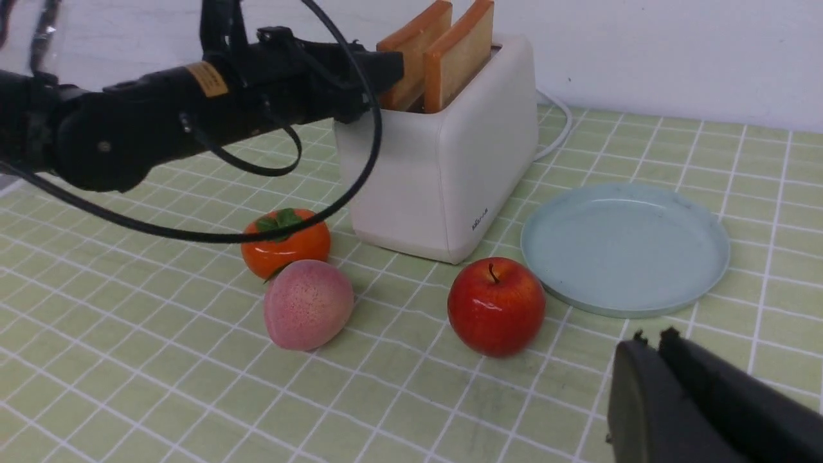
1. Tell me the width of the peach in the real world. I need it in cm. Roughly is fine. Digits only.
8
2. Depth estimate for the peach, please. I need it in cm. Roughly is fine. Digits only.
49
